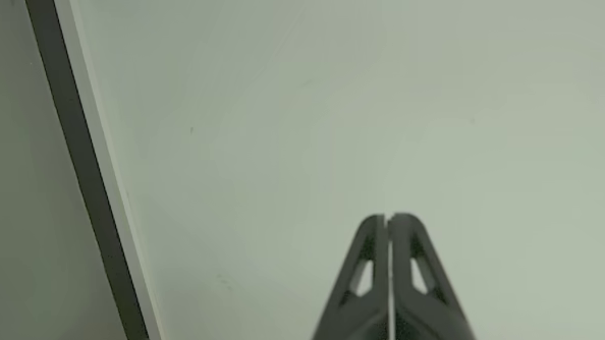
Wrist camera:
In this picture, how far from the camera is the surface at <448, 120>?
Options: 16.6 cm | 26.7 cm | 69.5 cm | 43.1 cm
69.5 cm
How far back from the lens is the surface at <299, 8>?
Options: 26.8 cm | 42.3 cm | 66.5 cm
66.5 cm
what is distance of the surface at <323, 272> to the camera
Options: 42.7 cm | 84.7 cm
84.7 cm
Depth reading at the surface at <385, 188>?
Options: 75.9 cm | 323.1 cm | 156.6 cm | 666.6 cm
75.9 cm
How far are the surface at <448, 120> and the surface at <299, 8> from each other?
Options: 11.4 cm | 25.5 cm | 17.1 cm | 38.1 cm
25.5 cm
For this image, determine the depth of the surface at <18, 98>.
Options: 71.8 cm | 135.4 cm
71.8 cm
